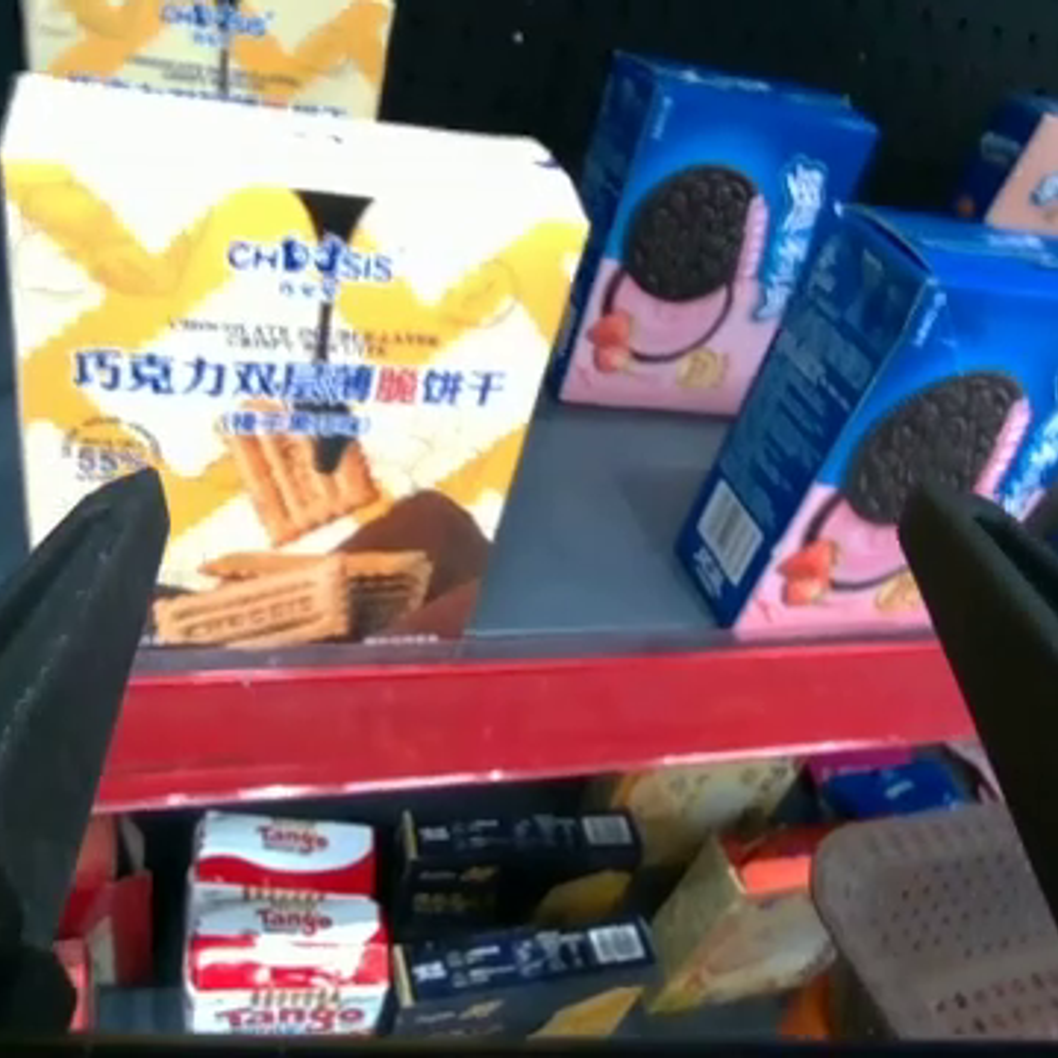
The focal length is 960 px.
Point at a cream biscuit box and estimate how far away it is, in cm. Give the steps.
Location: (289, 289)
Edges: (15, 347), (531, 415)
Apparent span = √((531 − 15)² + (415 − 347)²) = 520 px
True span ≈ 11.6 cm
Distance = focal length × true span ÷ apparent span = 960 × 11.6 ÷ 520 = 21.4 cm
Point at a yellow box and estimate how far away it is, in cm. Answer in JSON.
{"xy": [742, 938], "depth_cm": 57.9}
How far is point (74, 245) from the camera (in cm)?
18.4
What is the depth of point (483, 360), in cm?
22.5
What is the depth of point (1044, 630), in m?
0.092
